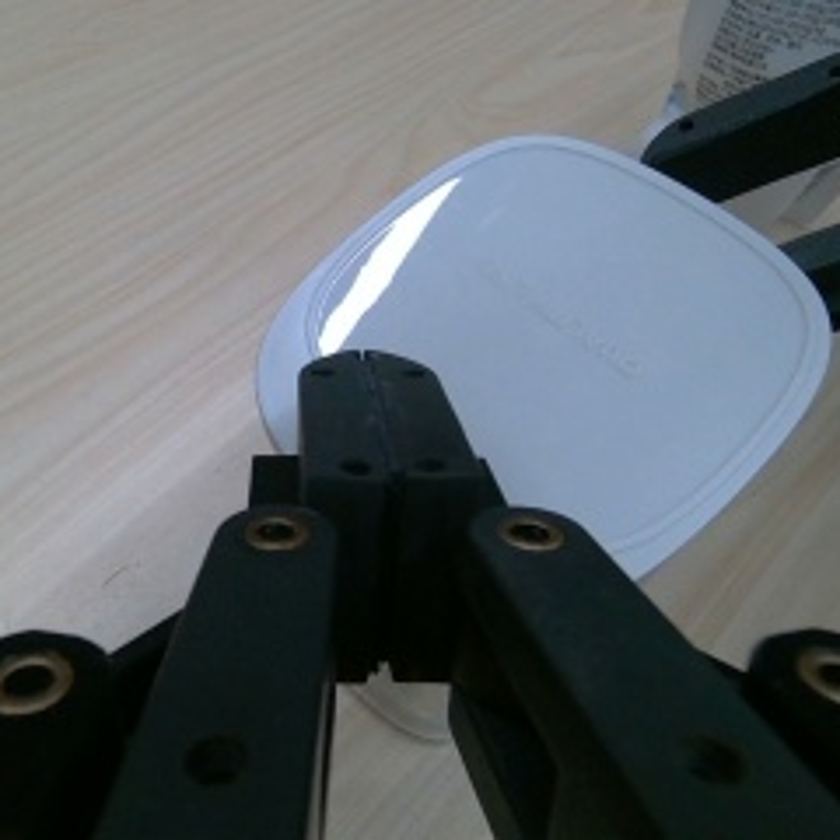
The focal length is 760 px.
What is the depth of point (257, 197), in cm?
32.3
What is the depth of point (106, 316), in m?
0.279
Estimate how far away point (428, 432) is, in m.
0.091
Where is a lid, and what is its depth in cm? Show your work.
Location: (617, 327)
Edge pixels: (331, 260), (793, 424)
Apparent size = √((793 − 331)² + (424 − 260)²) = 490 px
Real size ≈ 7.3 cm
Distance from the camera = focal length × real size / apparent size = 760 × 7.3 / 490 = 11.3 cm
